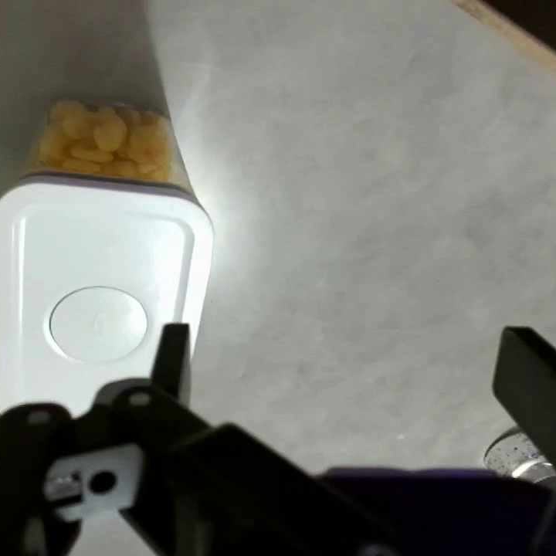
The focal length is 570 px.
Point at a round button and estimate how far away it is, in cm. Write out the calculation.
Pixel: (99, 324)
Edge pixels: (49, 325), (146, 325)
Apparent span = 146 - 49 = 97 px
Real span ≈ 4.9 cm
Depth = focal length × real span / apparent span = 570 × 4.9 / 97 = 28.8 cm
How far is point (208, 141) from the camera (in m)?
0.42
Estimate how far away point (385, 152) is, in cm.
45.7
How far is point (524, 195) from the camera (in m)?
0.50
